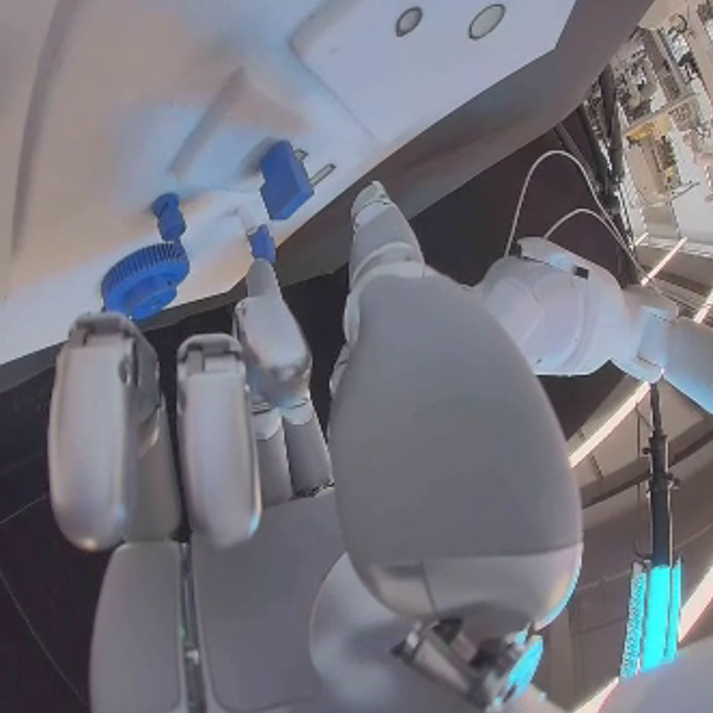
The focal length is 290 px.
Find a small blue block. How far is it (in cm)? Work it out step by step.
Position in the image: (285, 188)
Edges: (267, 152), (296, 210)
Apparent size = sqrt((296 - 267)^2 + (210 - 152)^2) = 65 px
Physical size ≈ 2.9 cm
Depth = focal length * physical size / apparent size = 290 * 2.9 / 65 = 12.9 cm
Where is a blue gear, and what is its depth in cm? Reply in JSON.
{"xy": [145, 281], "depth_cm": 15.3}
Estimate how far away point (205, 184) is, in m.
0.123
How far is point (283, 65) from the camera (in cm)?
9.2
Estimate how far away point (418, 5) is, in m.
0.083
